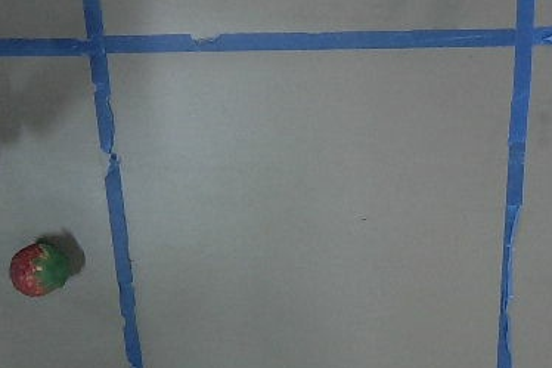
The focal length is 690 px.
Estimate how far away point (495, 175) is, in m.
0.412
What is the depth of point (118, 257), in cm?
42.5
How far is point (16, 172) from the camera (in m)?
0.408
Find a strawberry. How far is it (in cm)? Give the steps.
Pixel: (39, 269)
Opposite edges: (28, 246), (49, 291)
Size in pixels = √((49 − 28)² + (291 − 246)²) = 50 px
Actual size ≈ 3.0 cm
Depth = focal length × actual size ÷ size in pixels = 690 × 3.0 ÷ 50 = 41.4 cm
